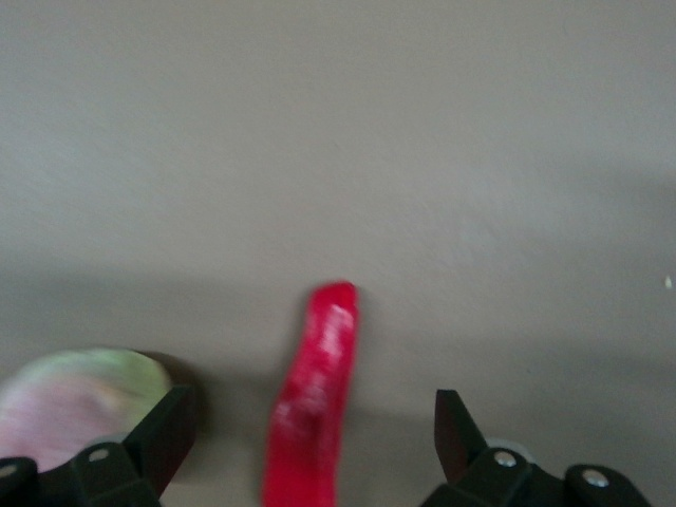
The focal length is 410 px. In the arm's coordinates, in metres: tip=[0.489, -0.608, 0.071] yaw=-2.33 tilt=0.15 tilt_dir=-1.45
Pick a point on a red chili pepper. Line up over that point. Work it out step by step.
Red chili pepper: at (314, 396)
Where the gripper would land: (312, 382)
Error right in the picture ≈ 0.000 m
Error up in the picture ≈ -0.007 m
Picture right, in the arm's axes = (cos(yaw), sin(yaw)) = (cos(-2.33), sin(-2.33)) = (-0.688, -0.725)
Picture up, in the arm's axes = (-sin(yaw), cos(yaw)) = (0.725, -0.688)
Move = error right × picture right + error up × picture up = 0.000 × (-0.688, -0.725) + (-0.007) × (0.725, -0.688) = (-0.005, 0.005) m
Goal = tip + move = (0.489, -0.608) + (-0.005, 0.005) = (0.484, -0.603) m
Distance to move = √((-0.005)² + 0.005²) = 0.007 m
Lined up to begin with (within 0.02 m)? 0.007 < 0.02, so yes
